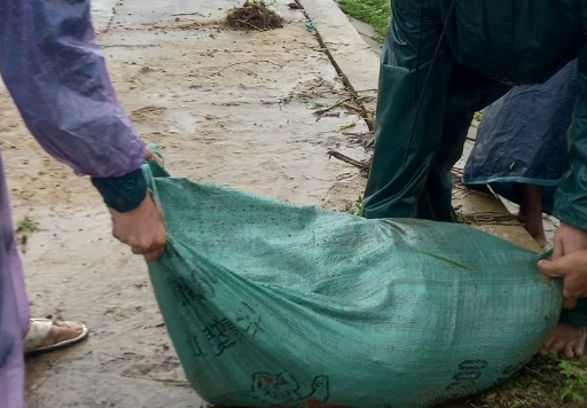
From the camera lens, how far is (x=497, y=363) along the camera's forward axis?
6.84 feet

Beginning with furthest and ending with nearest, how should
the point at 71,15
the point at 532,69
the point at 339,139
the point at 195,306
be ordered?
the point at 339,139
the point at 532,69
the point at 195,306
the point at 71,15

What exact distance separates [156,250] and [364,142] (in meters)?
2.07

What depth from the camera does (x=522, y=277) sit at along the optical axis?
2135 millimetres

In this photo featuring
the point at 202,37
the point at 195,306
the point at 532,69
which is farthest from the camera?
the point at 202,37

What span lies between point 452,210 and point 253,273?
118cm

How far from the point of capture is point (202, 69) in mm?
4824

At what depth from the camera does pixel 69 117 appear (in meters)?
1.58

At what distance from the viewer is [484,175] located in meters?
3.01

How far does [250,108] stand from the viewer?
4232 mm

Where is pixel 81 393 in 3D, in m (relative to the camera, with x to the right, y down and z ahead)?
(-0.48, 0.43, 2.21)

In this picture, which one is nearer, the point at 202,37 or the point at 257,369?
the point at 257,369

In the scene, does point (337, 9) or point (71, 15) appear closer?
point (71, 15)

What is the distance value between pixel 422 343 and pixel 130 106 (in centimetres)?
252

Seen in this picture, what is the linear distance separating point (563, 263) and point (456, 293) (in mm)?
273

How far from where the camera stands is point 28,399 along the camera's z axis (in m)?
2.19

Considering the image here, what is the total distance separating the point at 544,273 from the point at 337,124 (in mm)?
1957

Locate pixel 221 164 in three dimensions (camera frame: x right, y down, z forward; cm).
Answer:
(-27, -15, 357)

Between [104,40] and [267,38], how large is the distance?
0.93m

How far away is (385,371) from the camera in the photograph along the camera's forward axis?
194 centimetres

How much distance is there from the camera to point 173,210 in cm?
195

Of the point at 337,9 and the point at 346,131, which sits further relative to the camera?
the point at 337,9

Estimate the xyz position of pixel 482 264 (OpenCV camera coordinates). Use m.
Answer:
(0.42, 0.13, 2.13)
